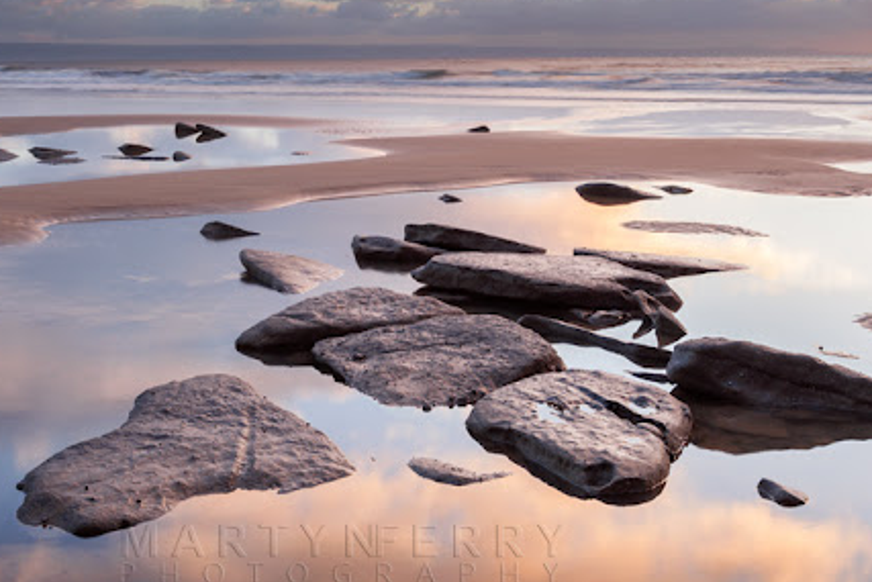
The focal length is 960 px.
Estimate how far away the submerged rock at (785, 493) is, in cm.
262.5
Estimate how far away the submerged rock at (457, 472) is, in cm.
273.4
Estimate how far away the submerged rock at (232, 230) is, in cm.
616.8
